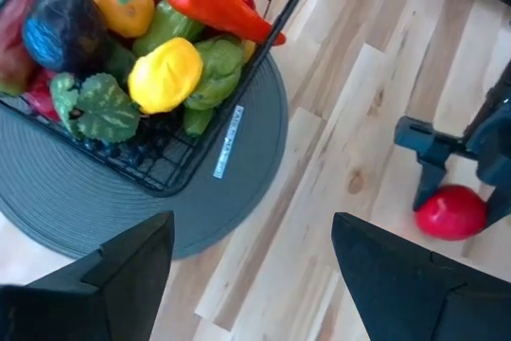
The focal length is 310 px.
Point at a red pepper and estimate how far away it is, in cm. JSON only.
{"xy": [37, 96], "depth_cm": 27.1}
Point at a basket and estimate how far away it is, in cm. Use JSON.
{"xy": [161, 175], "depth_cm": 34.8}
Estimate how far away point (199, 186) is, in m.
0.355
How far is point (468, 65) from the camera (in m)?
0.448
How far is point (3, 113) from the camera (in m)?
0.346
